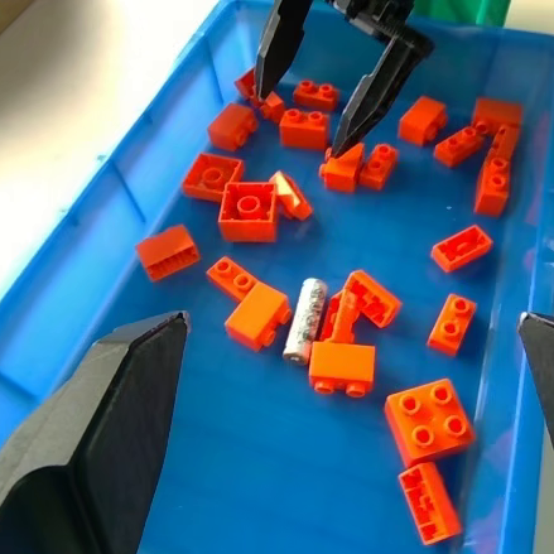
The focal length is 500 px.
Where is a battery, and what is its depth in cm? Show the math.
Location: (304, 319)
Opposite edges: (295, 360), (318, 279)
Size in the image = √((318 - 295)² + (360 - 279)²) = 84 px
True size ≈ 4.4 cm
Distance from the camera = focal length · true size / size in the image = 500 · 4.4 / 84 = 26.2 cm
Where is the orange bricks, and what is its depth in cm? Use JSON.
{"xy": [247, 210], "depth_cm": 28.5}
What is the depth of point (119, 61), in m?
0.395
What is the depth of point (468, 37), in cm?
30.0
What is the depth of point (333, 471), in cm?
22.1
